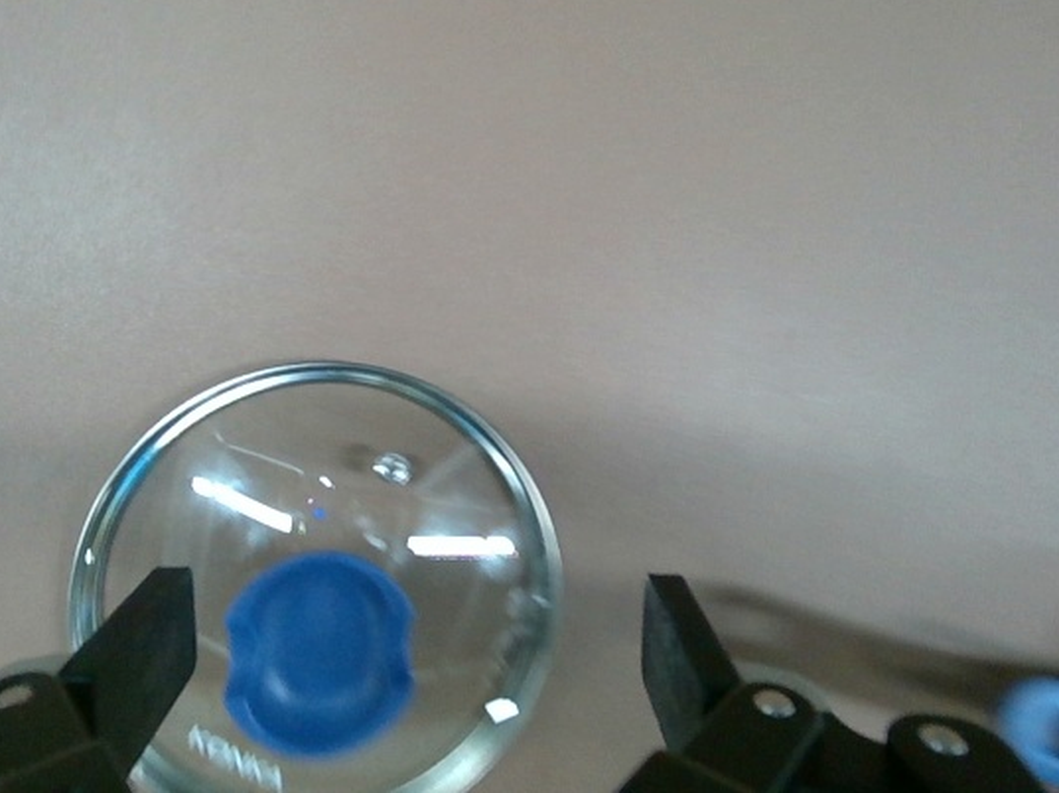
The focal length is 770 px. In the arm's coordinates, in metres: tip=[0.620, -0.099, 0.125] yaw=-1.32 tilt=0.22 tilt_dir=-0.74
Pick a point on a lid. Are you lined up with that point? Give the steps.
Lid: pixel (316, 576)
Going straight down, the gripper lands at: (379, 507)
Error right in the picture ≈ -0.023 m
Error up in the picture ≈ -0.009 m
Picture right, in the arm's axes = (cos(yaw), sin(yaw)) = (cos(-1.32), sin(-1.32)) = (0.248, -0.969)
Picture up, in the arm's axes = (-sin(yaw), cos(yaw)) = (0.969, 0.248)
Move = error right × picture right + error up × picture up = -0.023 × (0.248, -0.969) + (-0.009) × (0.969, 0.248) = (-0.014, 0.020) m
New position = tip + move = (0.620, -0.099) + (-0.014, 0.020) = (0.606, -0.079) m
Length of the move = √((-0.014)² + 0.020²) = 0.024 m
Lined up (within 0.02 m)? 0.024 ≥ 0.02, so no
